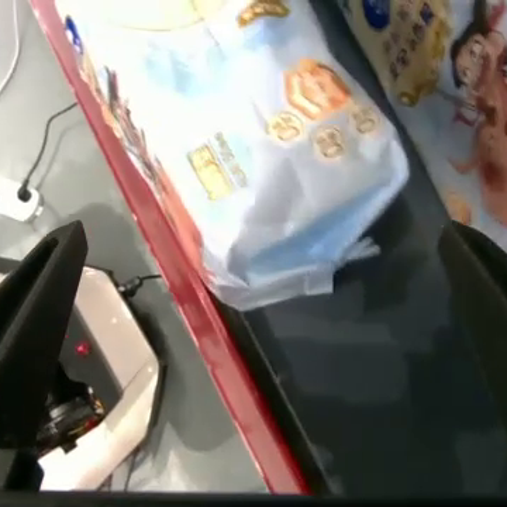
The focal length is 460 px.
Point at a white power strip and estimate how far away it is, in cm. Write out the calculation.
Pixel: (21, 210)
Edges: (1, 213), (13, 180)
Span in pixels = √((13 − 1)² + (213 − 180)²) = 35 px
Physical span ≈ 9.3 cm
Depth = focal length × physical span / span in pixels = 460 × 9.3 / 35 = 122.2 cm
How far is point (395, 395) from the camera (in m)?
0.224
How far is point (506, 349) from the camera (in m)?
0.090
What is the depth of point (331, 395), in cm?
22.6
